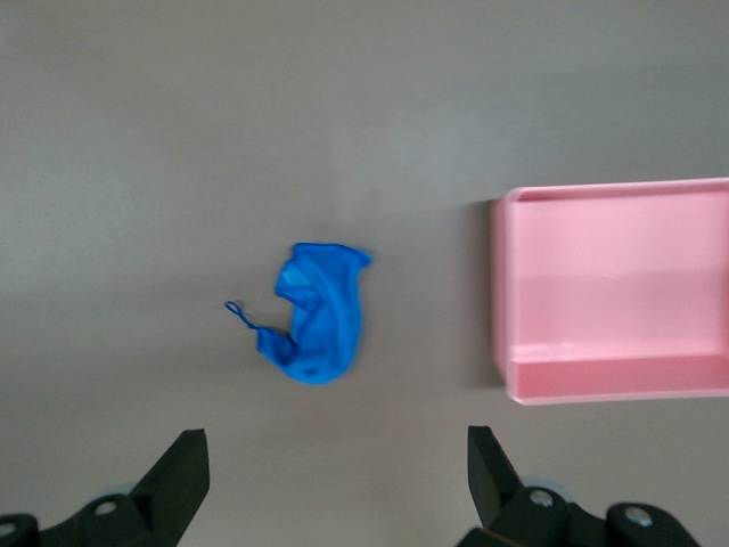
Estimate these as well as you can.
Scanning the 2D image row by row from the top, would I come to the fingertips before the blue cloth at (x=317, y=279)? No
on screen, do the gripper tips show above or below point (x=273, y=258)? Below
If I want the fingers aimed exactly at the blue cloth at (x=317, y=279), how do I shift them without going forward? 49 mm to the left; 8 mm up
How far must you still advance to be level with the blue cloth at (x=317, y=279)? About 397 mm
